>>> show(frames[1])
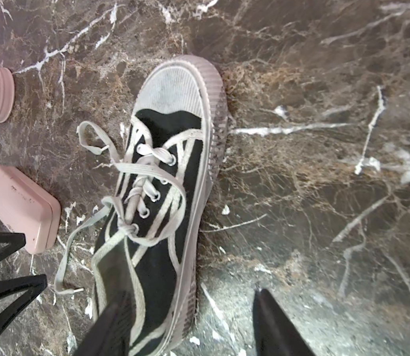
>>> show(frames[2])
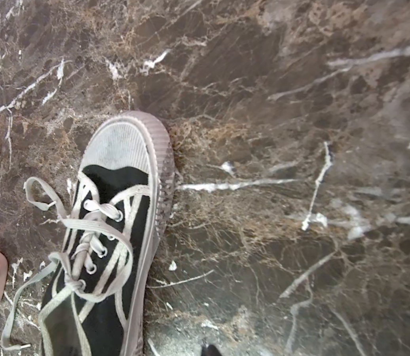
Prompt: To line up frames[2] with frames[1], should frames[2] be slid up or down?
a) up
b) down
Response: a

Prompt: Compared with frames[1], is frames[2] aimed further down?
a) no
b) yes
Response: a

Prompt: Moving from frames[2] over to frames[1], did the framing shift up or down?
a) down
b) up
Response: a

